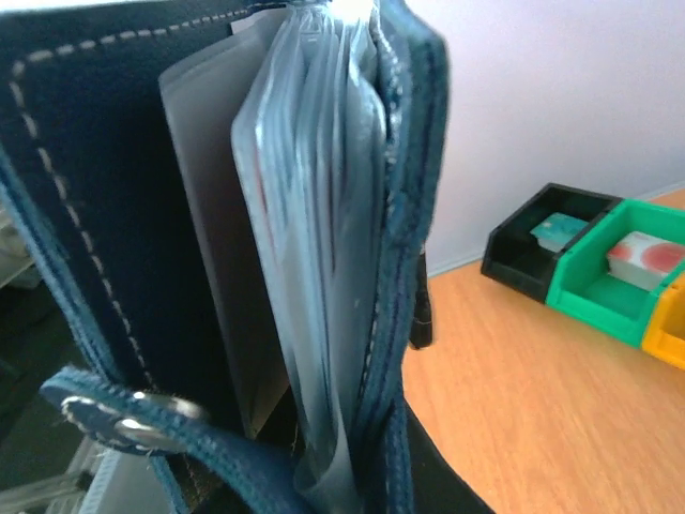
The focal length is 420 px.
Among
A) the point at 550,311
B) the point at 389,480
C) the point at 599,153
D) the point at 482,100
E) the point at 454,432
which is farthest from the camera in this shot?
the point at 599,153

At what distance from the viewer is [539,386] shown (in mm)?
511

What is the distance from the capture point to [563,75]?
2.024 feet

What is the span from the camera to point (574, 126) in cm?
66.2

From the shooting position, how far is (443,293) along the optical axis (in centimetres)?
70.2

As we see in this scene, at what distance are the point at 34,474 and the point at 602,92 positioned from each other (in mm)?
2819

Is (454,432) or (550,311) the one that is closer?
(454,432)

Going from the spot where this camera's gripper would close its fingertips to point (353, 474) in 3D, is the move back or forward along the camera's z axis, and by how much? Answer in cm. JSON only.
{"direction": "back", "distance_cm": 3.8}

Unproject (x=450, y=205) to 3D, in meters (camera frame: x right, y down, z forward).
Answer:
(0.194, -0.086, 0.740)

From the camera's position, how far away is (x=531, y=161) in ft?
2.277

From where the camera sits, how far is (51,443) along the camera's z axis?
226.5 centimetres

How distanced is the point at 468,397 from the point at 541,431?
95 mm

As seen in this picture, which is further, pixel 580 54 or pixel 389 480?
pixel 580 54

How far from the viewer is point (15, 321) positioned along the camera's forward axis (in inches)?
158.26

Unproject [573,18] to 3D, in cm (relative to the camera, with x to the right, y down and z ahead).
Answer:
(32.3, -32.5, 57.5)

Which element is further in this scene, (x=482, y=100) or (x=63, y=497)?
(x=63, y=497)

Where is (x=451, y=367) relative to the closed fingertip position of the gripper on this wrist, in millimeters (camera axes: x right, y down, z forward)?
(156, 125, 492)

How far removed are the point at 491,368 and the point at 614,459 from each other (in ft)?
0.548

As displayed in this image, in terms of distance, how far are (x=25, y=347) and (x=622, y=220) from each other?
426.7cm

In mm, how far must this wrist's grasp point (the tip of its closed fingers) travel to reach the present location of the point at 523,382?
504

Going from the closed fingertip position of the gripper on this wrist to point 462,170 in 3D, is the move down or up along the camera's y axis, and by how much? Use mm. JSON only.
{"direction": "up", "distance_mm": 173}

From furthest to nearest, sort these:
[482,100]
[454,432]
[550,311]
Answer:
[482,100] → [550,311] → [454,432]

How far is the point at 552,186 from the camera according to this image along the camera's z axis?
0.661 metres

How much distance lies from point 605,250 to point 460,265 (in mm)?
235

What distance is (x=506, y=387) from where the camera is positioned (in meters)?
0.530

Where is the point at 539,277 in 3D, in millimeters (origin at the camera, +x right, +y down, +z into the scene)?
(298, 36, 622)

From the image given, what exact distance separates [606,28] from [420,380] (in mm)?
558
